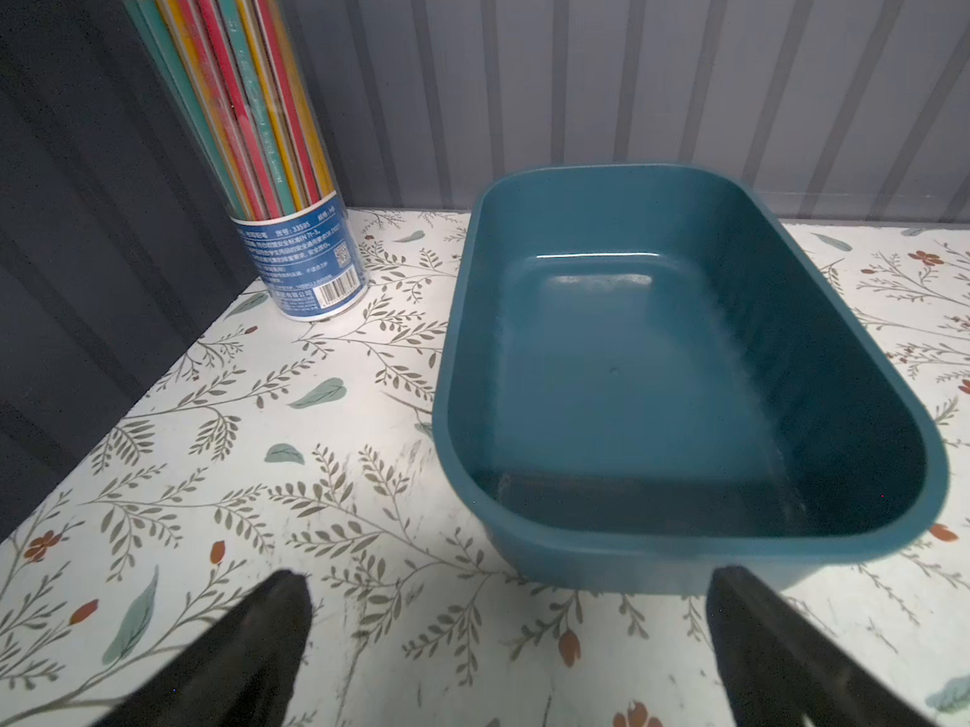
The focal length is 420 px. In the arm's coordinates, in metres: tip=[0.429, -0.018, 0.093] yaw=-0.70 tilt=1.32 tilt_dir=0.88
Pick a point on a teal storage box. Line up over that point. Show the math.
Teal storage box: pixel (677, 419)
Where the gripper would land: (520, 686)
Gap right in the picture ≈ 0.087 m
Gap up in the picture ≈ 0.105 m
Picture right, in the arm's axes = (cos(yaw), sin(yaw)) = (cos(-0.70), sin(-0.70)) = (0.765, -0.644)
Picture up, in the arm's axes = (-sin(yaw), cos(yaw)) = (0.644, 0.765)
Move = gap right × picture right + gap up × picture up = 0.087 × (0.765, -0.644) + 0.105 × (0.644, 0.765) = (0.134, 0.024) m
Goal = tip + move = (0.429, -0.018) + (0.134, 0.024) = (0.563, 0.006) m
Distance to move = √(0.134² + 0.024²) = 0.136 m
Lined up before the move (within 0.02 m)? 0.136 ≥ 0.02, so no
